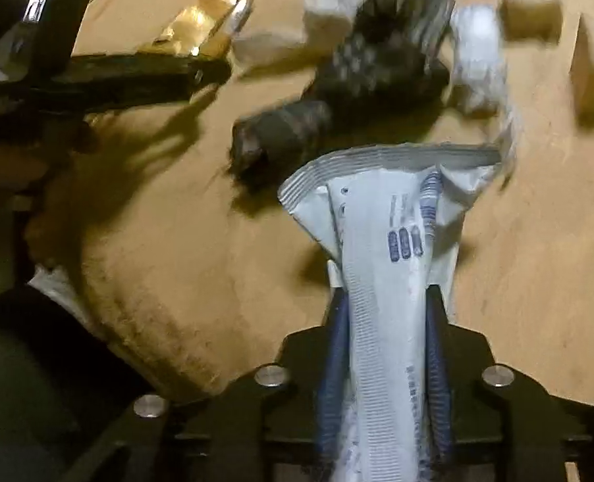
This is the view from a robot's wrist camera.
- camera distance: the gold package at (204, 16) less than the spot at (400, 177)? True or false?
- False
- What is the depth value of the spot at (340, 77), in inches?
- Approximately 6.8 in
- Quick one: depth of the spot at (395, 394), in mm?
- Approximately 99 mm
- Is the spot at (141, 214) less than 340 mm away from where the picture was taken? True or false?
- True
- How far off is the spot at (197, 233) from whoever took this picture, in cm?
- Approximately 19.9 cm
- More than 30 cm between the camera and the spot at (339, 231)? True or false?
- False
